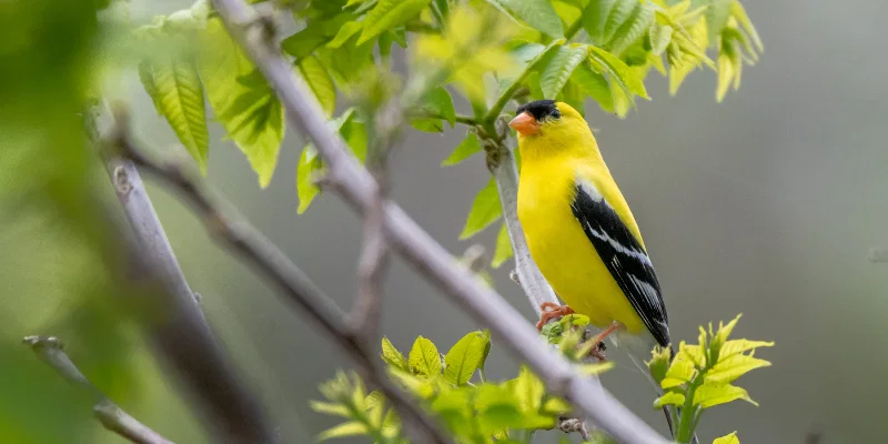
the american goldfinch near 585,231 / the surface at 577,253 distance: 0.9 cm
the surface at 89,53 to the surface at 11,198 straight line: 2.7 cm
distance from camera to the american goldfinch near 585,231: 47.0 cm
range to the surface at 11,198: 21.2 cm
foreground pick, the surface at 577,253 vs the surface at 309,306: the surface at 309,306
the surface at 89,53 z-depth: 21.5 cm
